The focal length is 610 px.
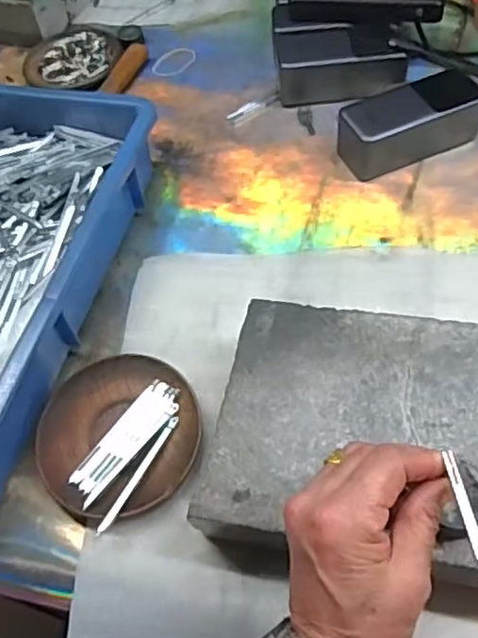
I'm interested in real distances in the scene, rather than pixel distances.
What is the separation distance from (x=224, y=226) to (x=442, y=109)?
0.217 meters

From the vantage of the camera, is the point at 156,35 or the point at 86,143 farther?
the point at 156,35

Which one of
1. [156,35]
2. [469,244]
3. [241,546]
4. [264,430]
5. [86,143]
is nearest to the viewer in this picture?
[264,430]

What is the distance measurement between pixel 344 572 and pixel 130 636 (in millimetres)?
194

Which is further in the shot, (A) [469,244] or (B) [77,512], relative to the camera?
(A) [469,244]

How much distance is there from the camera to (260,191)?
1.830 feet

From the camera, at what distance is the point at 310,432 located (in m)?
0.374

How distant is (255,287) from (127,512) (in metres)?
0.199

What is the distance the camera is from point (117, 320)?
0.498 meters

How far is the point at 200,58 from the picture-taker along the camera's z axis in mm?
674

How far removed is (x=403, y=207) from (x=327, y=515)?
1.114ft

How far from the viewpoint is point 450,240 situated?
1.671 ft

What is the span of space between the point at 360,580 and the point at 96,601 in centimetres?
20.9

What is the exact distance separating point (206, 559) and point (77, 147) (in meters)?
0.372

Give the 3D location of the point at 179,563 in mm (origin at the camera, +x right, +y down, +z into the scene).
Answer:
(-38, 157, 402)

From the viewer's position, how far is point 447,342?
395 mm

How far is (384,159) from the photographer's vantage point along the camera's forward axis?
535 millimetres

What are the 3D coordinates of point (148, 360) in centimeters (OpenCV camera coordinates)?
(-6.8, 3.1, 46.6)

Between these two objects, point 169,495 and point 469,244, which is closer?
point 169,495

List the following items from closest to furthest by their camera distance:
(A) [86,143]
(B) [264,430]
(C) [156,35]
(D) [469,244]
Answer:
1. (B) [264,430]
2. (D) [469,244]
3. (A) [86,143]
4. (C) [156,35]

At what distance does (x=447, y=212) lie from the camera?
20.69 inches

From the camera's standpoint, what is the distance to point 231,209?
55.0 centimetres

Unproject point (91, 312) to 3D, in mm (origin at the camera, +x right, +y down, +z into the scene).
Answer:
(-121, -5, 503)
